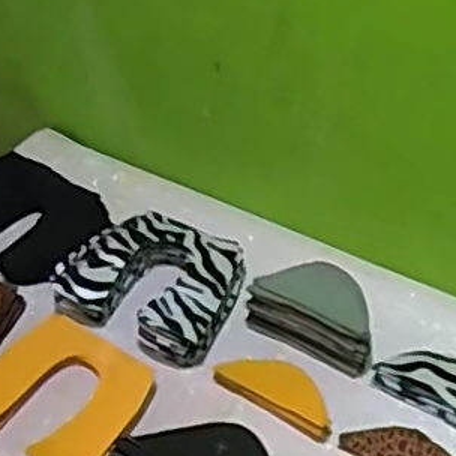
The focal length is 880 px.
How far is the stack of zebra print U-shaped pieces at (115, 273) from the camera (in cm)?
82.0
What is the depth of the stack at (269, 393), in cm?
74.0
